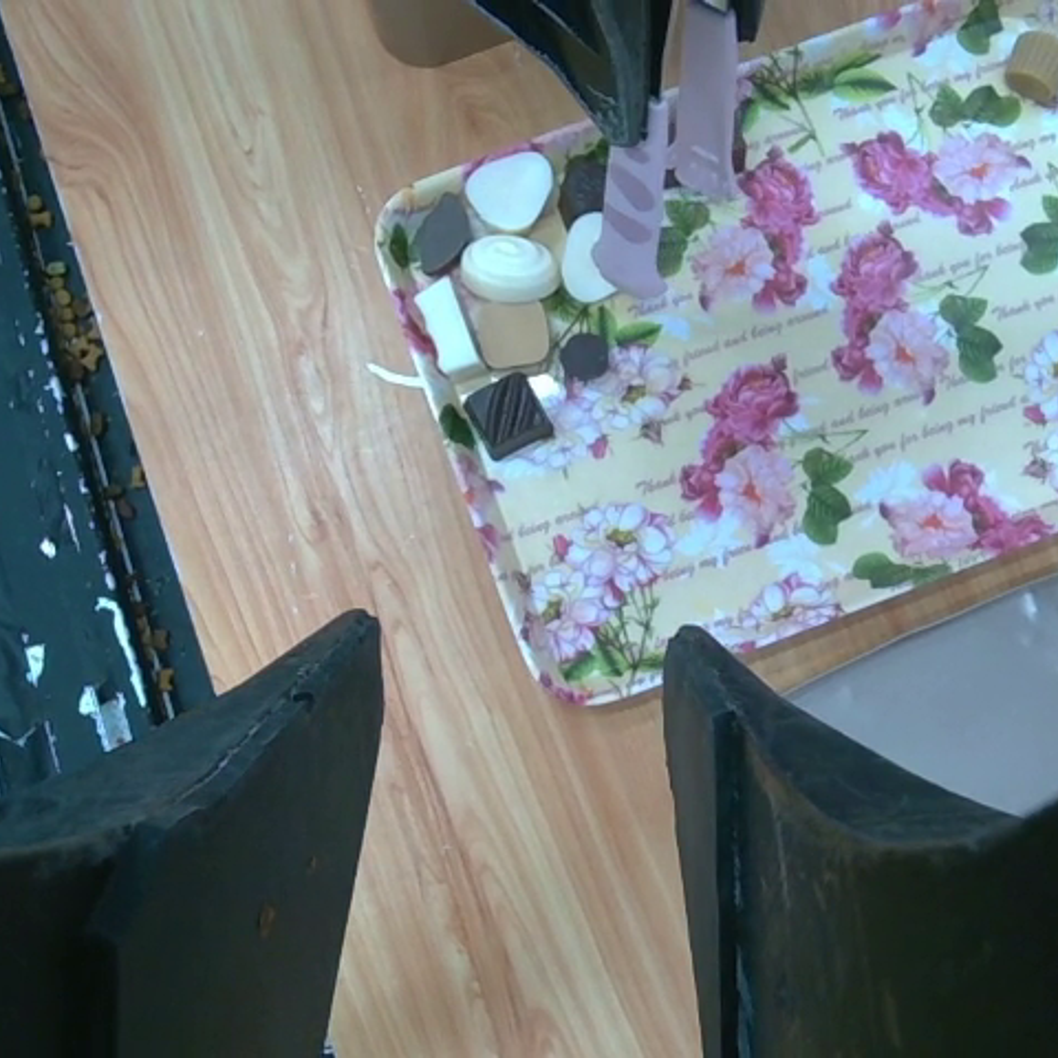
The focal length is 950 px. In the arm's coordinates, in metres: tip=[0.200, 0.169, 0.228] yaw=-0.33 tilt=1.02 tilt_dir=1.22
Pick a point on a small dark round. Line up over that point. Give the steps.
Small dark round: at (583, 353)
Going straight down, the gripper lands at: (532, 651)
Offset right in the picture ≈ 0.019 m
Offset up in the picture ≈ 0.113 m
Picture right, in the arm's axes = (cos(yaw), sin(yaw)) = (cos(-0.33), sin(-0.33)) = (0.946, -0.324)
Picture up, in the arm's axes = (-sin(yaw), cos(yaw)) = (0.324, 0.946)
Move = offset right × picture right + offset up × picture up = 0.019 × (0.946, -0.324) + 0.113 × (0.324, 0.946) = (0.055, 0.101) m
Goal = tip + move = (0.200, 0.169) + (0.055, 0.101) = (0.255, 0.270) m
Distance to move = √(0.055² + 0.101²) = 0.115 m
Lined up before the move (within 0.02 m)? 0.115 ≥ 0.02, so no
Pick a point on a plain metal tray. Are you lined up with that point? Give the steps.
Plain metal tray: at (1043, 688)
Going straight down, the gripper lands at: (532, 651)
Offset right in the picture ≈ 0.193 m
Offset up in the picture ≈ -0.014 m
Picture right, in the arm's axes = (cos(yaw), sin(yaw)) = (cos(-0.33), sin(-0.33)) = (0.946, -0.324)
Picture up, in the arm's axes = (-sin(yaw), cos(yaw)) = (0.324, 0.946)
Move = offset right × picture right + offset up × picture up = 0.193 × (0.946, -0.324) + (-0.014) × (0.324, 0.946) = (0.178, -0.076) m
Goal = tip + move = (0.200, 0.169) + (0.178, -0.076) = (0.378, 0.093) m
Distance to move = √(0.178² + (-0.076)²) = 0.194 m
Lined up (within 0.02 m)? 0.194 ≥ 0.02, so no
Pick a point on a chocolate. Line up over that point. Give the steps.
Chocolate: at (505, 406)
Going straight down, the gripper lands at: (532, 651)
Offset right in the picture ≈ -0.010 m
Offset up in the picture ≈ 0.092 m
Picture right, in the arm's axes = (cos(yaw), sin(yaw)) = (cos(-0.33), sin(-0.33)) = (0.946, -0.324)
Picture up, in the arm's axes = (-sin(yaw), cos(yaw)) = (0.324, 0.946)
Move = offset right × picture right + offset up × picture up = -0.010 × (0.946, -0.324) + 0.092 × (0.324, 0.946) = (0.020, 0.090) m
Goal = tip + move = (0.200, 0.169) + (0.020, 0.090) = (0.220, 0.259) m
Distance to move = √(0.020² + 0.090²) = 0.092 m
Lined up before the move (within 0.02 m)? 0.092 ≥ 0.02, so no
